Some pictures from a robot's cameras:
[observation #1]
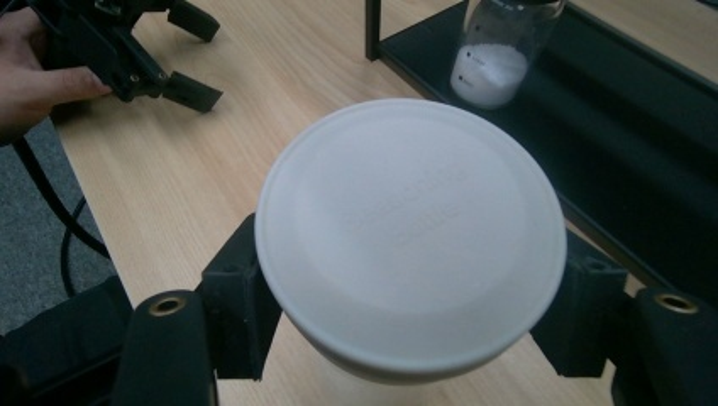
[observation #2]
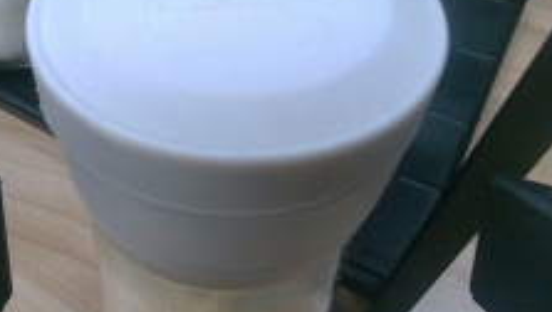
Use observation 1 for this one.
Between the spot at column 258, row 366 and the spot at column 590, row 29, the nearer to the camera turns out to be the spot at column 258, row 366.
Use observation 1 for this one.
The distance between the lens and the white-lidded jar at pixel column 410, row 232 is 7.4 centimetres.
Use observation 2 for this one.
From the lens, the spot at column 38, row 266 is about 18.6 centimetres away.
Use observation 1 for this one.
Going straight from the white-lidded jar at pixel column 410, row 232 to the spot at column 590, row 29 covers 39.5 centimetres.
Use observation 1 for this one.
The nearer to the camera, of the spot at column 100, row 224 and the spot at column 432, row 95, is the spot at column 100, row 224.
